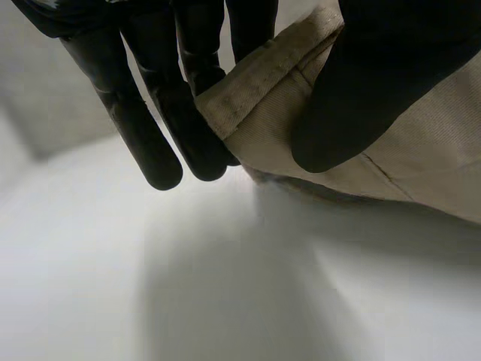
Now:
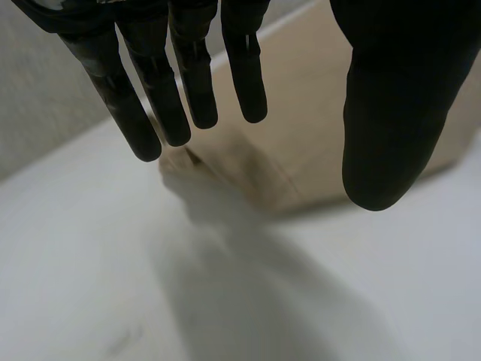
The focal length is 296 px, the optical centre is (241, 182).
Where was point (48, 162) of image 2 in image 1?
[112, 136]
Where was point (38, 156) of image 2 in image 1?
[106, 127]
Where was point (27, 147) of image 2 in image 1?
[98, 116]
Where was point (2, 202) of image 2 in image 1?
[55, 164]
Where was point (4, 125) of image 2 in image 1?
[84, 89]
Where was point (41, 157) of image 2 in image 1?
[108, 129]
